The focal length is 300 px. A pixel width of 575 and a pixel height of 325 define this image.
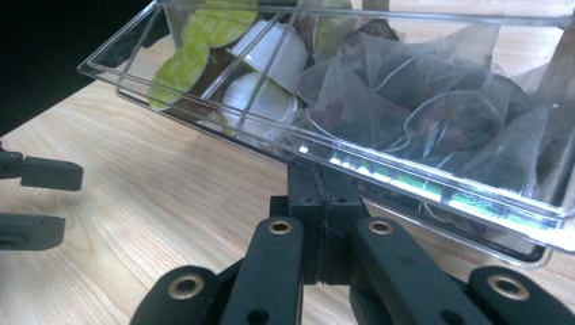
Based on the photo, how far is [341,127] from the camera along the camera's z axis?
5.42 inches

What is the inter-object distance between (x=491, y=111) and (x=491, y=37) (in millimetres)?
53

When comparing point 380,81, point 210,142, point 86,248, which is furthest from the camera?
point 210,142

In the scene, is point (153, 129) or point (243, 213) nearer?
point (243, 213)

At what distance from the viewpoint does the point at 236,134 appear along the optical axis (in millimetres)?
156

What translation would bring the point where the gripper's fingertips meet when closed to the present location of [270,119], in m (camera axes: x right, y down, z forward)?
(-0.018, -0.033, 0.055)

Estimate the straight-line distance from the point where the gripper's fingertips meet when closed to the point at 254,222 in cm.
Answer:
10.4

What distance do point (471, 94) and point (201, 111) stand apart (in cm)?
13.9

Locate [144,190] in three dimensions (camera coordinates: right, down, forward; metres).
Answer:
(-0.123, 0.023, 0.254)

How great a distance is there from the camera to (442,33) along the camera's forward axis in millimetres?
160

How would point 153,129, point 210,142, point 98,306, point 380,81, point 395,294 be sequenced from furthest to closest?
1. point 153,129
2. point 210,142
3. point 98,306
4. point 380,81
5. point 395,294

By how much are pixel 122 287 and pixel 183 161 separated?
114 mm

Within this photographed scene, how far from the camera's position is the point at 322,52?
0.591 feet

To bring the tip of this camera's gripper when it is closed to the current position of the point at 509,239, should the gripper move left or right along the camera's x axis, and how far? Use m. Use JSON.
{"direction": "right", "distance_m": 0.059}

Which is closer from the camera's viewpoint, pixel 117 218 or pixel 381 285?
pixel 381 285

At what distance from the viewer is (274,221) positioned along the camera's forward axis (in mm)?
75

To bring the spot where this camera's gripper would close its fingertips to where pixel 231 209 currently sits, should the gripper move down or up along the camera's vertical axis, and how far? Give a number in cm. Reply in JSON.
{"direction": "down", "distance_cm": 2.6}

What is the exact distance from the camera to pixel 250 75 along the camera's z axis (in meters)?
0.18

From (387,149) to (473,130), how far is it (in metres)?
0.04

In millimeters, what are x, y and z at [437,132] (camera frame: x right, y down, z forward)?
(70, -14, 135)

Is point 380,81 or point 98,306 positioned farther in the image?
point 98,306

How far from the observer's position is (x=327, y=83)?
0.16 meters

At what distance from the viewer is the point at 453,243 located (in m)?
0.17

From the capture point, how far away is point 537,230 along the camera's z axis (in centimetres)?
8.4

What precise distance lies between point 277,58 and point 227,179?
0.11 meters

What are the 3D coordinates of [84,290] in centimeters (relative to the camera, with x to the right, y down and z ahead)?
(-13.6, 8.6, 19.8)

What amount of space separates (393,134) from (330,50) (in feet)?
0.23
